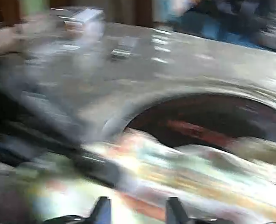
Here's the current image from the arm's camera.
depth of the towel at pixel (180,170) I'd estimate 27.6 cm.
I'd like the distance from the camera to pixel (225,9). 152.7 cm, roughly.
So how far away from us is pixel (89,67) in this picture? Close to 57.3 cm.
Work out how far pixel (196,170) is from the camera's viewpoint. That's 27.2 cm.
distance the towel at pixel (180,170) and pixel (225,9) They're about 144.1 cm apart.
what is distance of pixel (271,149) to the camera It's 29.7 cm away.
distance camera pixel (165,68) 54.3 cm, roughly.
